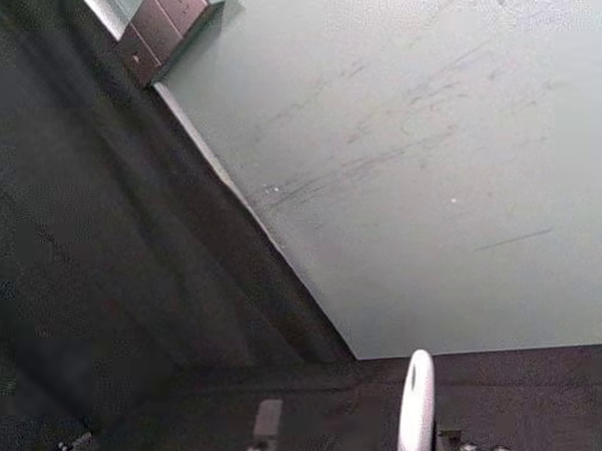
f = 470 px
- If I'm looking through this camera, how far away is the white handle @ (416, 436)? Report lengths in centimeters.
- Roughly 17.1 cm from the viewpoint.
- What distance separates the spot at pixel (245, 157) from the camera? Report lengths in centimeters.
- The spot at pixel (245, 157) sits about 91.6 cm away.
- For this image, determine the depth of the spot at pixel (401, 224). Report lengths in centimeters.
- Roughly 78.7 cm.
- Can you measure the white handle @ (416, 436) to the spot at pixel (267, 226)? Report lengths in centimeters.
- Somewhere around 83.0 cm.
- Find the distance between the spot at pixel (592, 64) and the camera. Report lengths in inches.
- Roughly 20.3 in from the viewpoint.
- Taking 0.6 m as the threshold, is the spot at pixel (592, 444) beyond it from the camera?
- no
